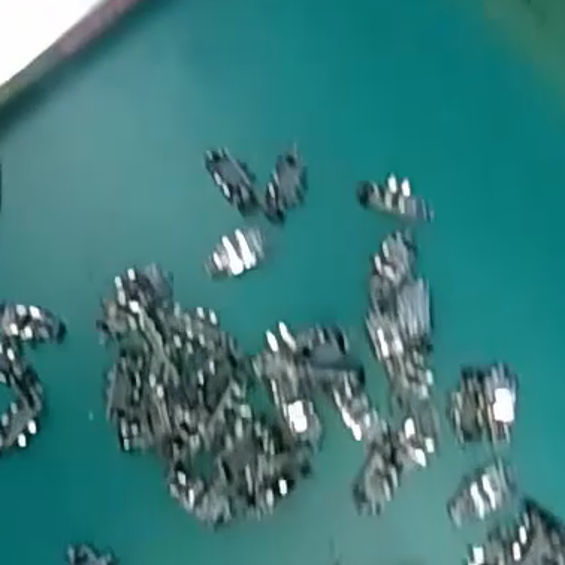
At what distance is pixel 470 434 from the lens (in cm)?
31.1

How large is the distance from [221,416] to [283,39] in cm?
16.4

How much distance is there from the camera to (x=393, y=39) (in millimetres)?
375

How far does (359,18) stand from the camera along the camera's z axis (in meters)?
0.37

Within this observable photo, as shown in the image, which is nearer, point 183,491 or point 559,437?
point 183,491

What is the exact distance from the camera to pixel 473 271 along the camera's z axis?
15.33 inches

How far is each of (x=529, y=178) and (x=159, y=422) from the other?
0.581 ft

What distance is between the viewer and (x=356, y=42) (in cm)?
37.8

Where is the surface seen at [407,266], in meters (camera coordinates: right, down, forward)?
(0.044, -0.006, 0.320)

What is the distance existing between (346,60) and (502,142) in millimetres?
75

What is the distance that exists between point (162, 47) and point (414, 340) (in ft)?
0.56

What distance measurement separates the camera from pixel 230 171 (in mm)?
322

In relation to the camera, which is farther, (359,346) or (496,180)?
(496,180)

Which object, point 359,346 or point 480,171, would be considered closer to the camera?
point 359,346

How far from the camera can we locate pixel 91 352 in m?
0.41

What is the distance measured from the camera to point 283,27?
37.8cm

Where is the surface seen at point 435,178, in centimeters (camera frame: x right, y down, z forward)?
(6.6, -4.5, 38.8)

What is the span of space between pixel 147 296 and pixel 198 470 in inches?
2.36

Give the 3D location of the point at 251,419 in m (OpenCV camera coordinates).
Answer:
(-0.010, 0.045, 0.315)

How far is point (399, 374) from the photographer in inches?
12.38
